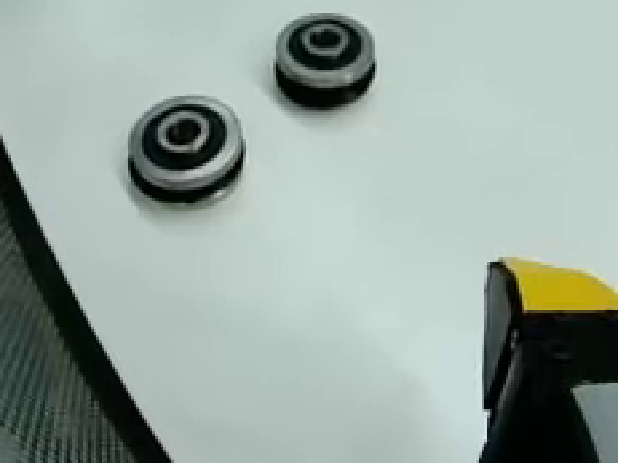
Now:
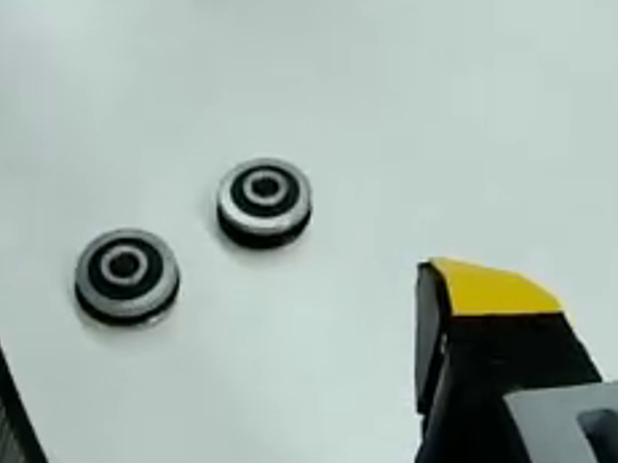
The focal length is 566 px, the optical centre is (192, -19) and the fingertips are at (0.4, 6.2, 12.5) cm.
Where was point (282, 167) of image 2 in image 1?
[341, 21]
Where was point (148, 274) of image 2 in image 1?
[210, 140]
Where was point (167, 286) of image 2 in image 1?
[232, 153]
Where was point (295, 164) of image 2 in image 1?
[354, 19]
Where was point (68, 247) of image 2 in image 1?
[118, 122]
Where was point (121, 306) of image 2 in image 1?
[182, 178]
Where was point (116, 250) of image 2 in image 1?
[172, 117]
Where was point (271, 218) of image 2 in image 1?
[333, 70]
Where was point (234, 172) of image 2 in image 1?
[290, 28]
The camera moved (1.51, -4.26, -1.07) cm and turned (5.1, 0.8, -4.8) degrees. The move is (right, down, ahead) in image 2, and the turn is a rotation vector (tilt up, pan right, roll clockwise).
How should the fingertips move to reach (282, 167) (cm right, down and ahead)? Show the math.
Same point in image 1: (341, 21)
Lens distortion: too large to triangulate
Depth: about 24.9 cm
Right of the camera: about 4.1 cm
Down from the camera: about 8.5 cm
From the fingertips = (right, down, depth) - fingertips = (4.1, 8.5, 24.9) - (0.4, 6.2, 12.5) = (3.7, 2.3, 12.4) cm
Between the fingers? no
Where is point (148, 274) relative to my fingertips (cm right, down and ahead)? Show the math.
Same point in image 1: (210, 140)
Lens distortion: too large to triangulate
Depth: about 20.6 cm
Right of the camera: about -1.8 cm
Down from the camera: about 11.8 cm
From the fingertips = (right, down, depth) - fingertips = (-1.8, 11.8, 20.6) - (0.4, 6.2, 12.5) = (-2.2, 5.6, 8.1) cm
Between the fingers? no
